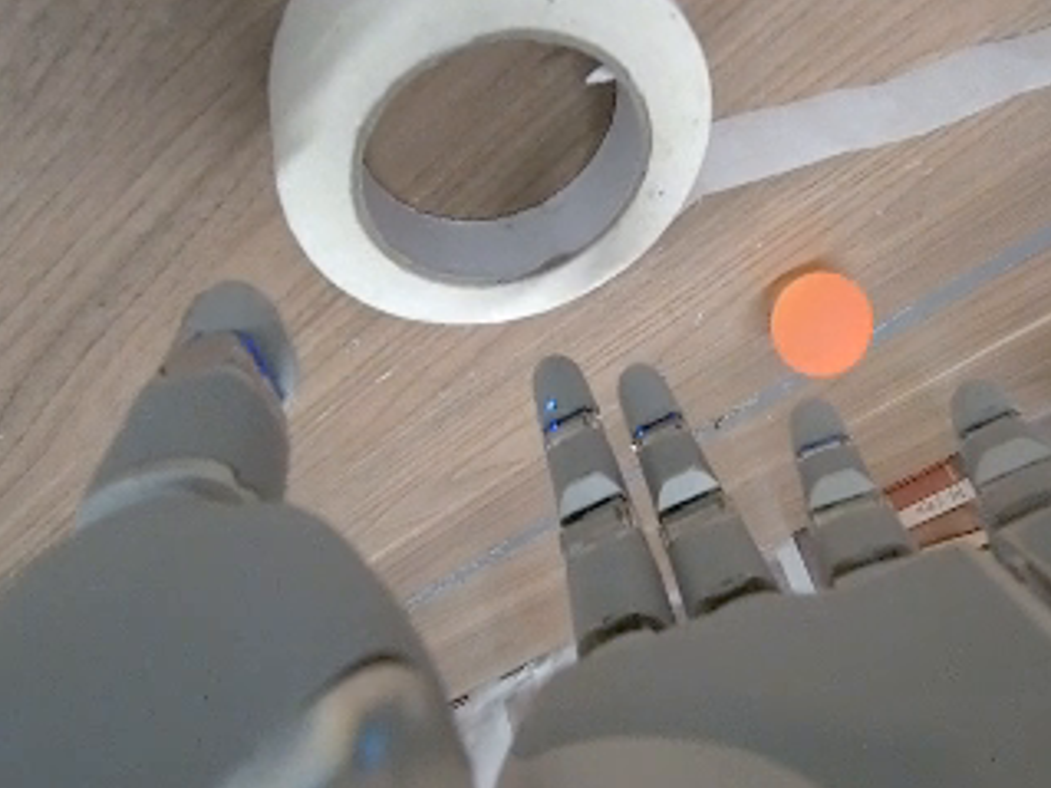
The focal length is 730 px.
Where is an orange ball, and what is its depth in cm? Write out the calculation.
Location: (818, 308)
Edges: (772, 323), (871, 323)
Size in pixels = 871 - 772 = 99 px
Actual size ≈ 4.1 cm
Distance from the camera = focal length · actual size / size in pixels = 730 · 4.1 / 99 = 30.2 cm
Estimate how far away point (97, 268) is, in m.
0.213
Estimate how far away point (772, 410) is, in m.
0.427
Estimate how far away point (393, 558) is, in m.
0.443
